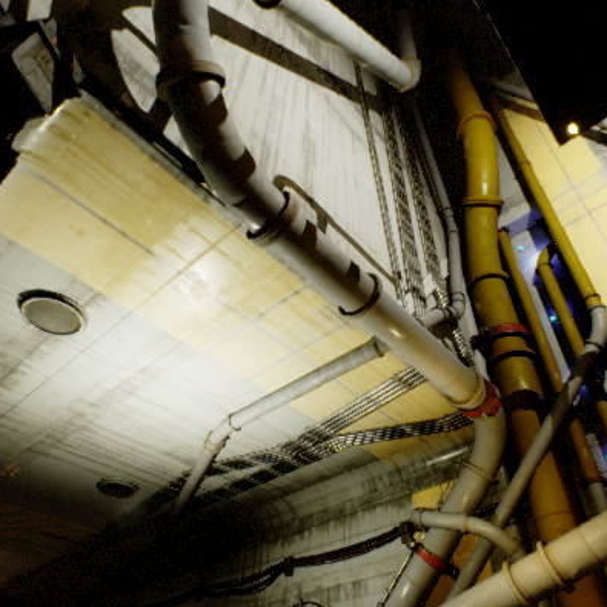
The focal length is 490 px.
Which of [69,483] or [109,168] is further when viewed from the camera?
[69,483]

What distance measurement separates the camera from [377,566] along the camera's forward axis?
875cm

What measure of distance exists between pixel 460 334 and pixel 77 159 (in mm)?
6707

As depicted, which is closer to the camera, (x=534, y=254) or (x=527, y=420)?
(x=527, y=420)

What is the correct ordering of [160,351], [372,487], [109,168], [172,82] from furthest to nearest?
[372,487] → [160,351] → [109,168] → [172,82]

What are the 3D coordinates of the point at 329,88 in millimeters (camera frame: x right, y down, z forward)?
(582, -4442, 10473)

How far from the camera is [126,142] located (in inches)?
200

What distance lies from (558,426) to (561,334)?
2.37 m

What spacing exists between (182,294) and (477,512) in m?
5.98

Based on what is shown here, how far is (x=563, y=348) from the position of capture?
9.00m

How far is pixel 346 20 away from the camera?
8377 millimetres

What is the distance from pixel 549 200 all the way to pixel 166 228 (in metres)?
8.73

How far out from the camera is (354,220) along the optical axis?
26.2 feet

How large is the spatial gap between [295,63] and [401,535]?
8.96 metres

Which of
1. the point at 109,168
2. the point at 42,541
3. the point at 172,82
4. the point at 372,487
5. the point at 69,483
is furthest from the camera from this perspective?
the point at 42,541

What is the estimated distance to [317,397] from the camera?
8100 mm

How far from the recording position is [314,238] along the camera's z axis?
5.26 meters

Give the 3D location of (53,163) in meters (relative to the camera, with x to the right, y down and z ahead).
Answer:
(-2.52, -1.40, 5.30)

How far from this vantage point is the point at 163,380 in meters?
7.91

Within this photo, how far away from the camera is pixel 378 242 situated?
839 cm

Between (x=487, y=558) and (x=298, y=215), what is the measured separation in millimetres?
5981

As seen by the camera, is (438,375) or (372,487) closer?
(438,375)

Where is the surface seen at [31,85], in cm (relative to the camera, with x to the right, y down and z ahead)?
(-185, -149, 363)
